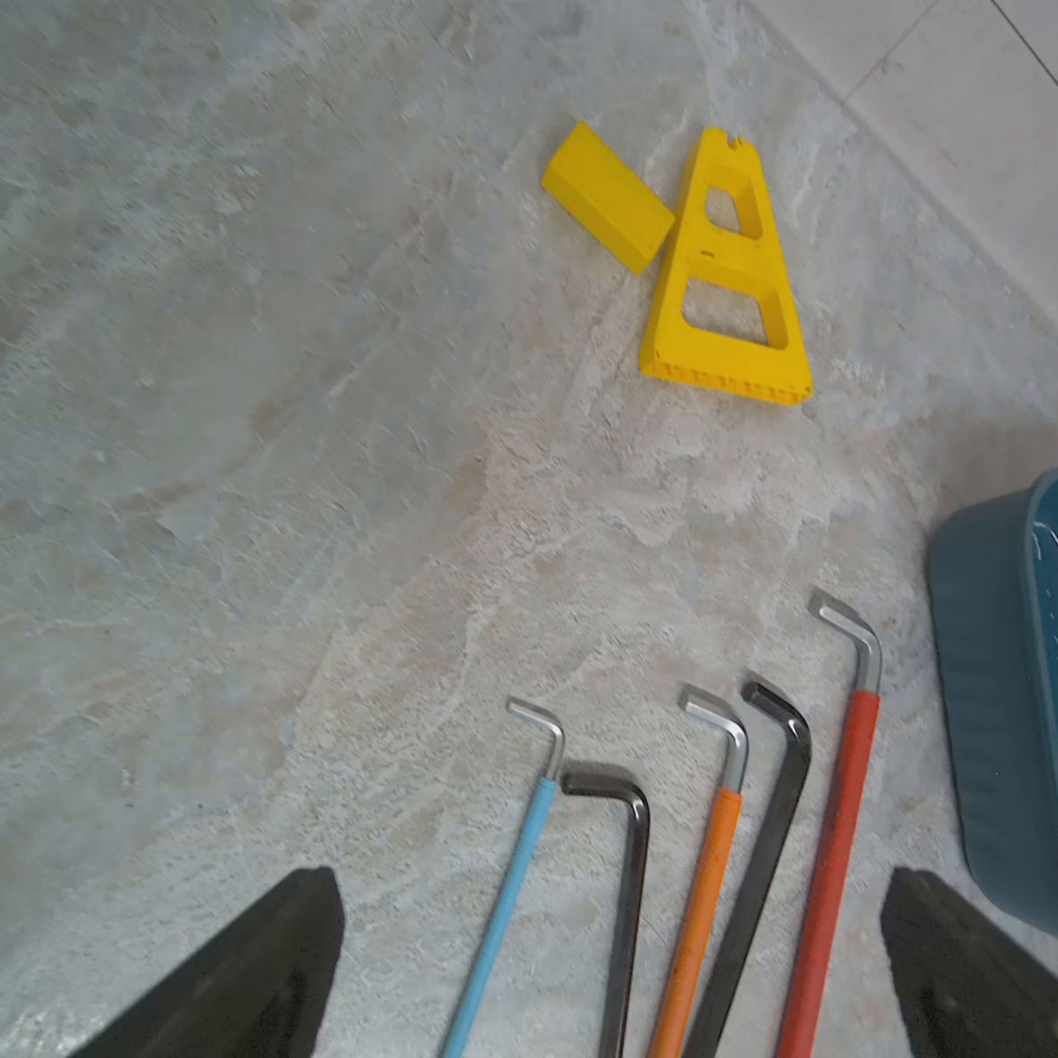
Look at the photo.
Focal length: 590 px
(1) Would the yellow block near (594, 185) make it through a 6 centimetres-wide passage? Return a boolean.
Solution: True
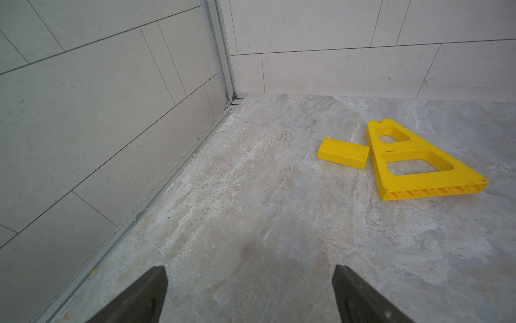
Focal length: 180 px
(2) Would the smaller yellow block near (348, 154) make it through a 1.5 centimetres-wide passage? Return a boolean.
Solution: False
